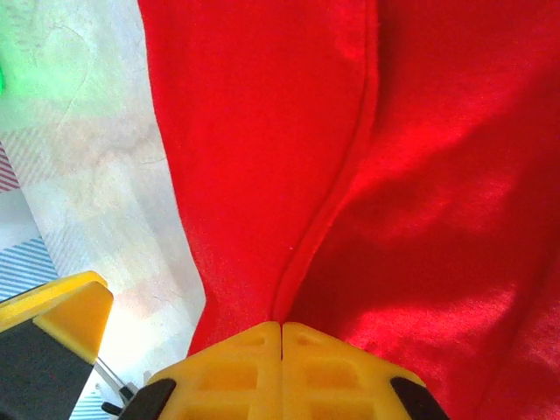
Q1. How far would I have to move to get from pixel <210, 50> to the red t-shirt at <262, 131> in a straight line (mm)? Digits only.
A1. 36

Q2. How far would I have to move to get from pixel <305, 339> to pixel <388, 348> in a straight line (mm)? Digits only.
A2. 55

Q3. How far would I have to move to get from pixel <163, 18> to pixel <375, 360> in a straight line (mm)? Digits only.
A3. 135

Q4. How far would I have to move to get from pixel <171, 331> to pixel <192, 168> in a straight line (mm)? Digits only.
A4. 182

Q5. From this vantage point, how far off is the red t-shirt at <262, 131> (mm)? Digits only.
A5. 122

